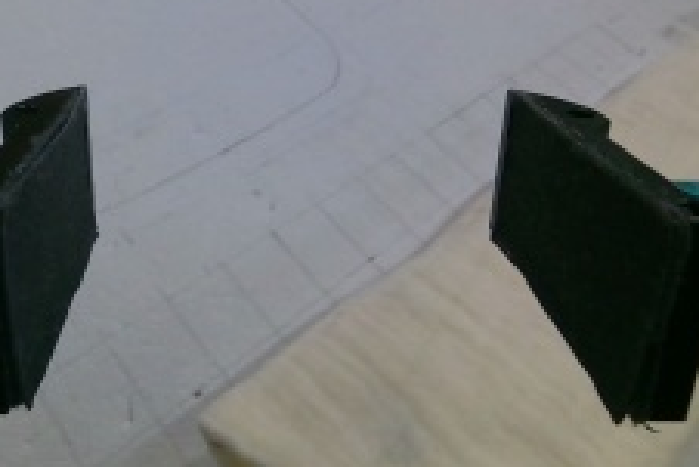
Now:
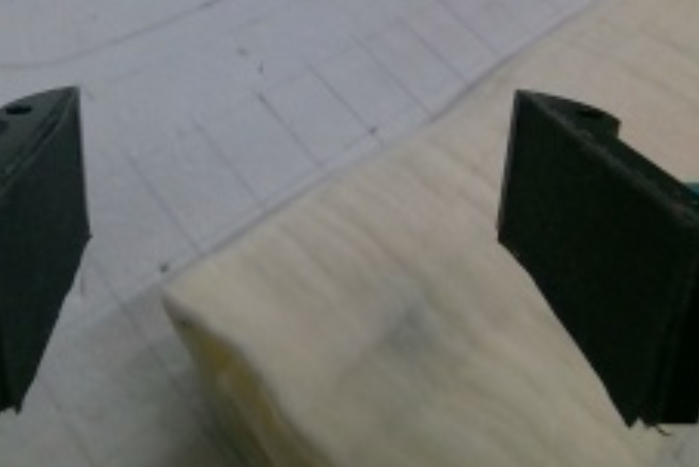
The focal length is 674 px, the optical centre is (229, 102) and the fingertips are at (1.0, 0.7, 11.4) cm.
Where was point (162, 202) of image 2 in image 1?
[194, 333]
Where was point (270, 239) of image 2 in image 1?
[285, 369]
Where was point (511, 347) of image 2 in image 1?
[489, 460]
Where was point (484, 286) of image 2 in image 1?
[463, 406]
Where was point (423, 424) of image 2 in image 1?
out of view
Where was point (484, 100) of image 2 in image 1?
[463, 232]
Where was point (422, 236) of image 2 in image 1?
[411, 363]
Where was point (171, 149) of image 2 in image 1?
[200, 286]
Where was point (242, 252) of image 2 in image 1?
[263, 380]
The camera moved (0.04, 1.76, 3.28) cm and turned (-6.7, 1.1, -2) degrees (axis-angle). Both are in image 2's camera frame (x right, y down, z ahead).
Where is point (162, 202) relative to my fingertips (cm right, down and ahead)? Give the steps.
In image 1: (194, 333)
Lens distortion: small
With the camera's turn undone = (194, 333) rotated by (6.7, -1.1, 2) degrees = (176, 247)
Parallax in y = 247 − 202 = 45 px
Pixels from centre = 247 − 102 = 145 px
Depth = (focal length × move down − pixels from centre × move ahead) ÷ parallax = (674 × 1.76 − 145 × 3.28) ÷ 45 = (1186.24 − 475.6) ÷ 45 = 710.64 ÷ 45 = 15.8 cm
Right of the camera = (x − centre x) × depth ÷ focal length = (162 − 229) × 15.8 ÷ 674 = -1.6 cm
Down from the camera = (y − centre y) × depth ÷ focal length = (202 − 102) × 15.8 ÷ 674 = 2.3 cm
Offset = (right, down, depth) − fingertips = (-1.6, 2.3, 15.8) − (1.0, 0.7, 11.4) = (-2.6, 1.6, 4.4) cm
Would closing now pinch that exact spot? no
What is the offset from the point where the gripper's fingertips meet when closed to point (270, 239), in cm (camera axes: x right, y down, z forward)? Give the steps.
In image 1: (285, 369)
Lens distortion: small
With the camera's turn undone = (285, 369) rotated by (6.7, -1.1, 2) degrees = (262, 283)
Parallax in y = 283 − 239 = 44 px
Pixels from centre = 283 − 102 = 181 px
Depth = (focal length × move down − pixels from centre × move ahead) ÷ parallax = (674 × 1.76 − 181 × 3.28) ÷ 44 = (1186.24 − 593.68) ÷ 44 = 592.56 ÷ 44 = 13.5 cm
Right of the camera = (x − centre x) × depth ÷ focal length = (270 − 229) × 13.5 ÷ 674 = 0.8 cm
Down from the camera = (y − centre y) × depth ÷ focal length = (239 − 102) × 13.5 ÷ 674 = 2.7 cm
Offset = (right, down, depth) − fingertips = (0.8, 2.7, 13.5) − (1.0, 0.7, 11.4) = (-0.2, 2.0, 2.1) cm
Would closing now pinch that exact spot? no
